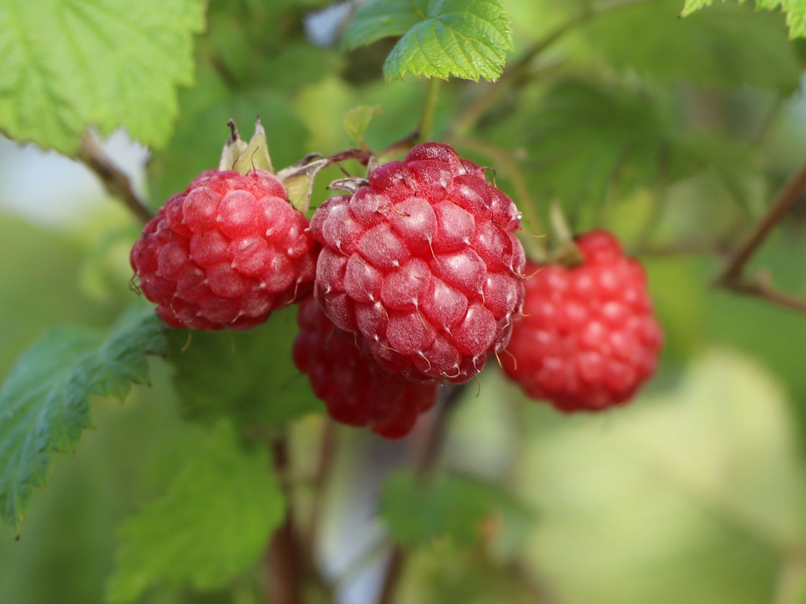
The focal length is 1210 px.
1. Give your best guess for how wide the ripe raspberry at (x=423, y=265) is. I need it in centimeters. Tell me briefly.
The breadth of the ripe raspberry at (x=423, y=265) is about 1.8 centimetres.
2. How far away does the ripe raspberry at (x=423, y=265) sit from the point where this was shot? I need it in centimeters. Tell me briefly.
In camera coordinates, the ripe raspberry at (x=423, y=265) has a depth of 10.7 centimetres.
